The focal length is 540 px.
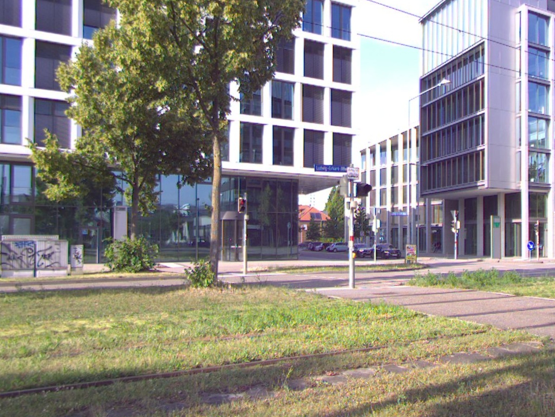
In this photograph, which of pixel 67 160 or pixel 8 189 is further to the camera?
pixel 8 189

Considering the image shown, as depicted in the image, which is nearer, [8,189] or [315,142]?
[8,189]

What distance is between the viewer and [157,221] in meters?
39.0

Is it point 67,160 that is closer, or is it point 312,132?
point 67,160

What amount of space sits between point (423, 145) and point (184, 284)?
183 ft

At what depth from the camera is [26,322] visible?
8552 mm

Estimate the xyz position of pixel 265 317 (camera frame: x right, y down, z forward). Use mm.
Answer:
(-176, 1632, 8377)

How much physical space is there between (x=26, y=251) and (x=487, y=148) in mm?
43647

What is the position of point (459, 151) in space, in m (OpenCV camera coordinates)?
(19.73, -6.00, 56.91)

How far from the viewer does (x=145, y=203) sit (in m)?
26.4

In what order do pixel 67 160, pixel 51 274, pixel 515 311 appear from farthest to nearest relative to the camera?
pixel 67 160 → pixel 51 274 → pixel 515 311

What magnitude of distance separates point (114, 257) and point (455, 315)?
1727 centimetres

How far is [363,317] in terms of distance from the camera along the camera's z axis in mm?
8646

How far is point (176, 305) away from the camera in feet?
33.0

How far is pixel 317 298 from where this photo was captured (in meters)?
11.1

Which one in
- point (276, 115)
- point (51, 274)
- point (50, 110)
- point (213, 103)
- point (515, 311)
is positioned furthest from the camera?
point (276, 115)

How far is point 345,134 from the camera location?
43.6 meters

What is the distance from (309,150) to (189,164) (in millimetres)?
18796

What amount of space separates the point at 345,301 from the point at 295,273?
10.9 meters

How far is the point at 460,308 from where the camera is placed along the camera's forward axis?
373 inches

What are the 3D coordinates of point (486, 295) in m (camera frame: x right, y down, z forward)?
(4.60, 1.84, 11.40)

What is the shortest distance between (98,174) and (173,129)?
3961 millimetres

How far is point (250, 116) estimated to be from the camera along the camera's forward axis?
40.0 meters
